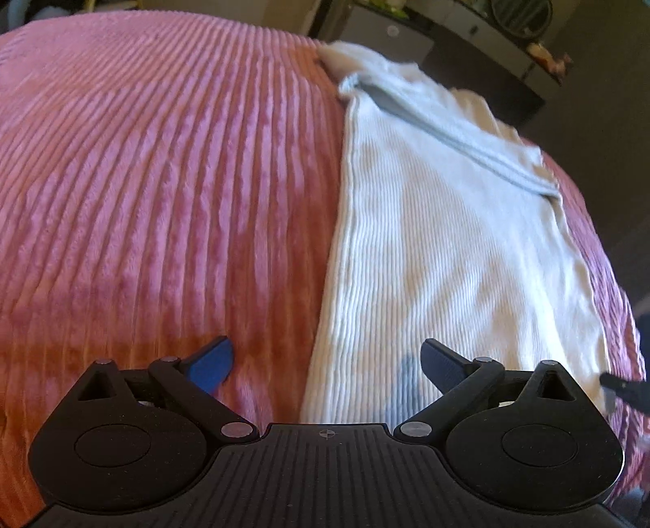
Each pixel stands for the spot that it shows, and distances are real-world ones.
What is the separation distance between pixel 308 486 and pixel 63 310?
0.135m

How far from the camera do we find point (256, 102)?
232mm

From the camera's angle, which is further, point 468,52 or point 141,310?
point 468,52

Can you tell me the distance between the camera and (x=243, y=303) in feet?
0.491

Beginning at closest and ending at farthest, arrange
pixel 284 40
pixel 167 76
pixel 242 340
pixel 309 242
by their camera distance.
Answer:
pixel 242 340 < pixel 309 242 < pixel 167 76 < pixel 284 40

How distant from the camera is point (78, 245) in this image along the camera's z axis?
0.120 meters

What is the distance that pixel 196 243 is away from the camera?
0.499 ft

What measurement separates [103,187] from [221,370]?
12.7 cm

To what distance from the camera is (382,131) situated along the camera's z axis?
0.250 meters

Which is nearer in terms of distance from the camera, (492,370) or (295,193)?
(492,370)

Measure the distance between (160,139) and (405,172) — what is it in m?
0.187

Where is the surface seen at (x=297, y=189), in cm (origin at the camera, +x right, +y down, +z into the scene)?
(-1.8, -5.2, 19.8)

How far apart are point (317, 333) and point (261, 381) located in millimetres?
38

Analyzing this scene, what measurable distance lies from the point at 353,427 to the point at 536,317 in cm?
23.1

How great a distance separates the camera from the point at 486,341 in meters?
0.181

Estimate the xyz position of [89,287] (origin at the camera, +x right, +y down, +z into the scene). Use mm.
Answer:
(-113, 9, 115)

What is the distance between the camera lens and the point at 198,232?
15.6 cm

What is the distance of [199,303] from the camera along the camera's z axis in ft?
0.457

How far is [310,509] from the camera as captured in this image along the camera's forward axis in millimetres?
40

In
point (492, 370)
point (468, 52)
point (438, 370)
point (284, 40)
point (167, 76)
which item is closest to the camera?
point (492, 370)

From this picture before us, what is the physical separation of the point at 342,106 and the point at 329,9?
51.13 inches

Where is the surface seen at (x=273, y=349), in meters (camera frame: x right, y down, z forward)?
(-0.025, 0.040, 0.144)

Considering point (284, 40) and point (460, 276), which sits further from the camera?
point (284, 40)
